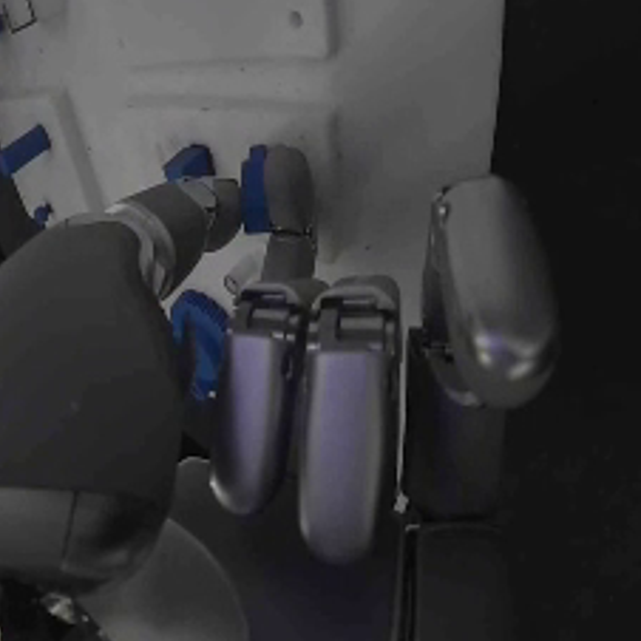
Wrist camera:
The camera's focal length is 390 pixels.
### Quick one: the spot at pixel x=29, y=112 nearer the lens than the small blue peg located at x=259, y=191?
nope

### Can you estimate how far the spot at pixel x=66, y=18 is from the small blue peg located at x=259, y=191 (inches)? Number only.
5.9

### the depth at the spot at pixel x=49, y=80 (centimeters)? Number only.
18.9

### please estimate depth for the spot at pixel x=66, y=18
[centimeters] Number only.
15.0

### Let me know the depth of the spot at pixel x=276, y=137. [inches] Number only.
5.2

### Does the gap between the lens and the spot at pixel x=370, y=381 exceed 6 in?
nope

